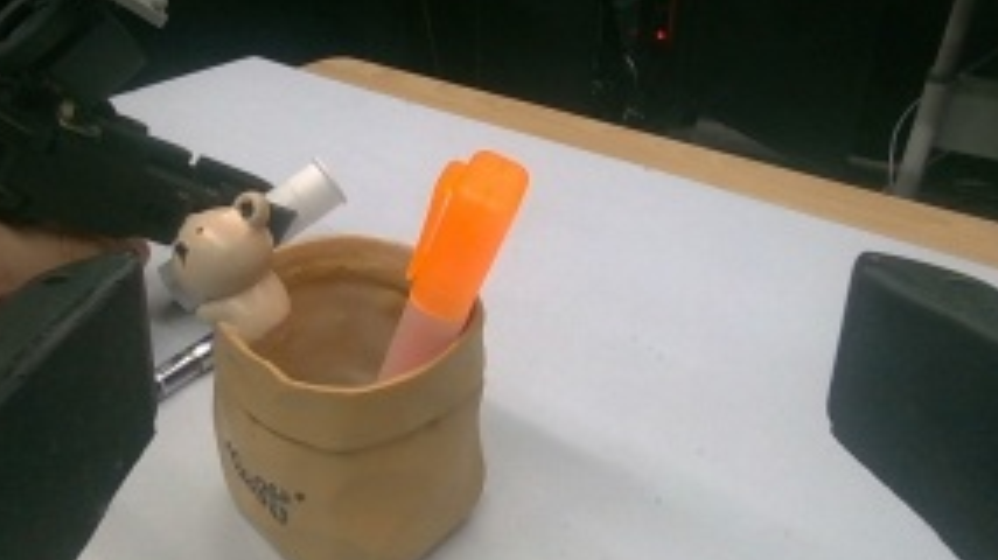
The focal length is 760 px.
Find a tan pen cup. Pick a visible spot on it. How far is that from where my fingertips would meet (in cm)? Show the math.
Where the fingertips would meet: pixel (467, 278), depth ~ 11.2 cm
Tan pen cup: pixel (351, 453), depth ~ 18.6 cm
Ahead = object depth - fingertip depth = 18.6 - 11.2 = 7.4 cm
Right of the fingertips ~ -2.2 cm
Down from the fingertips ~ 4.7 cm
Straight-line distance = sqrt(ahead**2 + right**2 + down**2) = sqrt(7.4**2 + (-2.2)**2 + 4.7**2) = 9.0 cm
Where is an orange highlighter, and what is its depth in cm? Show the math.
Position in the image: (481, 187)
Edge pixels: (414, 257), (483, 284)
Span in pixels = sqrt((483 - 414)**2 + (284 - 257)**2) = 74 px
Actual span ~ 1.8 cm
Distance = focal length * actual span / span in pixels = 760 * 1.8 / 74 = 18.5 cm
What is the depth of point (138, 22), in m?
1.185
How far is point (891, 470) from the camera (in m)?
0.086
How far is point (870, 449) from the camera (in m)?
0.089
